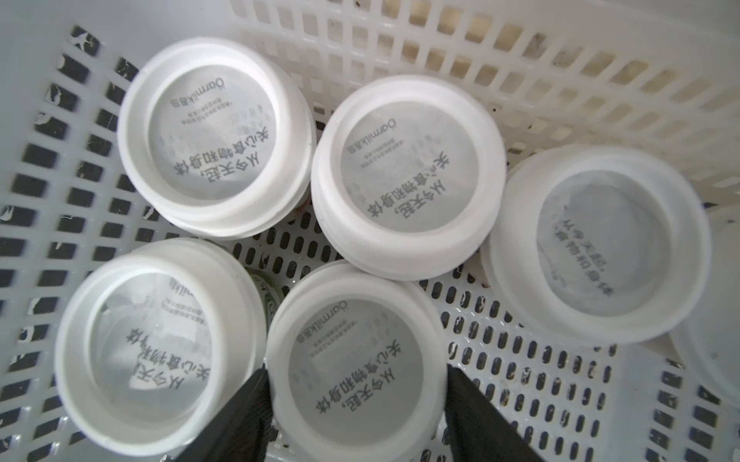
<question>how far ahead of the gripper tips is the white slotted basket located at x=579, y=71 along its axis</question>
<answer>The white slotted basket is 4.7 cm ahead.</answer>
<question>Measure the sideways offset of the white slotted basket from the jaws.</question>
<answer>Maybe 8.0 cm to the right.</answer>
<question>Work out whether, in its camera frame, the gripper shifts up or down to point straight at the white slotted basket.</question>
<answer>Up, toward the white slotted basket.</answer>
